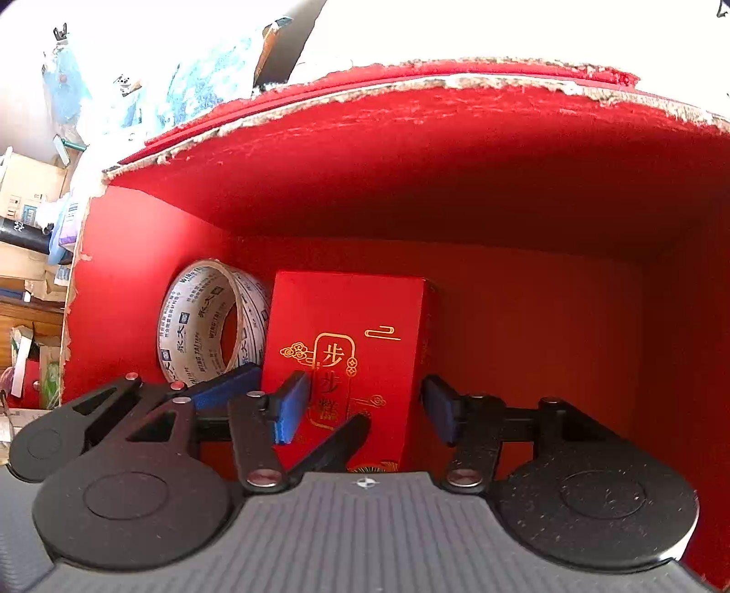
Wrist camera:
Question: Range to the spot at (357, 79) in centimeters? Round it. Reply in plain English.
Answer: The spot at (357, 79) lies at roughly 8 cm from the camera.

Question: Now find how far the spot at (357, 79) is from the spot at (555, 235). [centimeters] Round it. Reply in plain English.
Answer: Taking depth into account, the spot at (555, 235) and the spot at (357, 79) are 11 cm apart.

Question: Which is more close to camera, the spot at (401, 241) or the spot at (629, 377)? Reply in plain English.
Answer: Of the spot at (401, 241) and the spot at (629, 377), the shallower in depth is the spot at (629, 377).

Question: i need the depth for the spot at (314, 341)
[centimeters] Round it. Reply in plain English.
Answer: The camera is separated from the spot at (314, 341) by 16 cm.

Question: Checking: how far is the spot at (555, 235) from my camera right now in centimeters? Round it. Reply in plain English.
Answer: The depth of the spot at (555, 235) is 14 cm.

